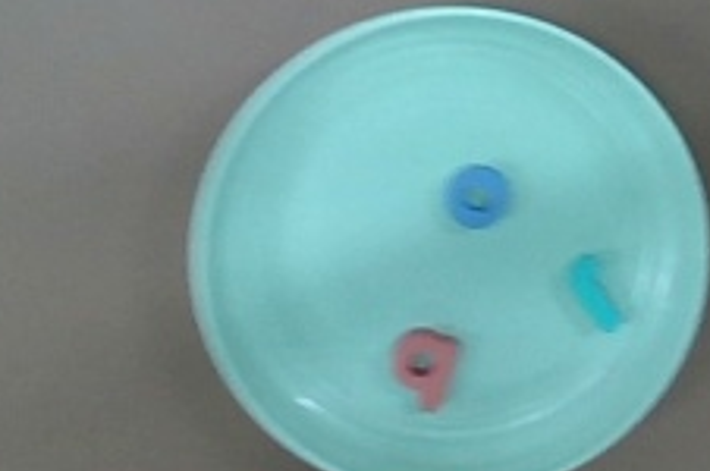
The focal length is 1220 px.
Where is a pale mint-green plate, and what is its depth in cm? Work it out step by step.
Pixel: (334, 252)
Opposite edges: (190, 252), (708, 252)
Apparent span = 708 - 190 = 518 px
Actual span ≈ 19.8 cm
Depth = focal length * actual span / apparent span = 1220 * 19.8 / 518 = 46.6 cm
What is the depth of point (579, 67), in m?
0.466
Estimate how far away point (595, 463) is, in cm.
51.5
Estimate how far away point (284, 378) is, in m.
0.480
